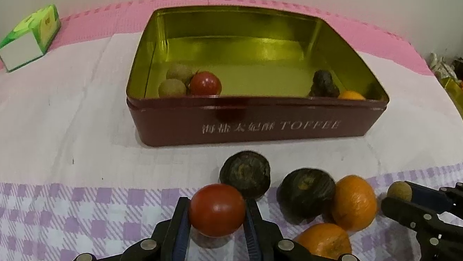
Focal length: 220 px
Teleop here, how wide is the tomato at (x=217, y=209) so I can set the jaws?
2.9 centimetres
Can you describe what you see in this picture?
A gripper holds a red tomato in front of an open rectangular tin, with orange and dark green fruits on a table covered by a checked cloth.
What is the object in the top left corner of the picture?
A green and white box
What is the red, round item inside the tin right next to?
Small brownish-green round items
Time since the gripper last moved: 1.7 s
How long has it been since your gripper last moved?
It has been 1.7 s since my gripper last moved.
